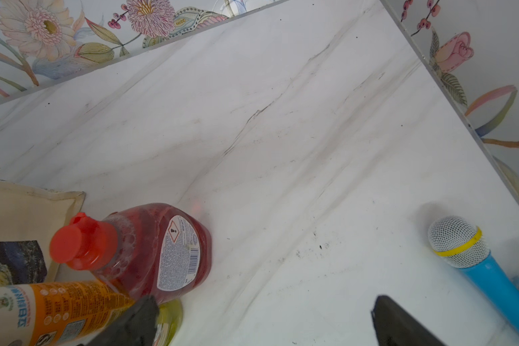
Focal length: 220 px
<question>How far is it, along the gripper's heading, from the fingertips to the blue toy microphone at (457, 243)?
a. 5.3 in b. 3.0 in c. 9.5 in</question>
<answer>a. 5.3 in</answer>
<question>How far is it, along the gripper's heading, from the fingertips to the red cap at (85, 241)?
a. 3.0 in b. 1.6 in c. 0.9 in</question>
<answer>b. 1.6 in</answer>
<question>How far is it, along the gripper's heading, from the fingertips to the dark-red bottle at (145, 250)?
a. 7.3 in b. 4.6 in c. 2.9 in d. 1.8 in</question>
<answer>c. 2.9 in</answer>
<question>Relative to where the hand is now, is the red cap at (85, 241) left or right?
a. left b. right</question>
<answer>a. left</answer>
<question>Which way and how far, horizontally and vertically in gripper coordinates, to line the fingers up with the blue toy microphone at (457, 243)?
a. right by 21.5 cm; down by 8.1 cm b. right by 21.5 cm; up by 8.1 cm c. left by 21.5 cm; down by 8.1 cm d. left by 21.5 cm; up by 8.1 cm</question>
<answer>a. right by 21.5 cm; down by 8.1 cm</answer>
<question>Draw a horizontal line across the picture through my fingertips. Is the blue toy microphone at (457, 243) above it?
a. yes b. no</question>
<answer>a. yes</answer>
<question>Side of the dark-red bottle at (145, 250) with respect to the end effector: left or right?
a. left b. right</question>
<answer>a. left</answer>
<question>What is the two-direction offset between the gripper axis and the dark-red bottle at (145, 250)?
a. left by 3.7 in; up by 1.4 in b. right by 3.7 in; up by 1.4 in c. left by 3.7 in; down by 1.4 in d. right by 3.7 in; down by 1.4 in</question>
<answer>c. left by 3.7 in; down by 1.4 in</answer>
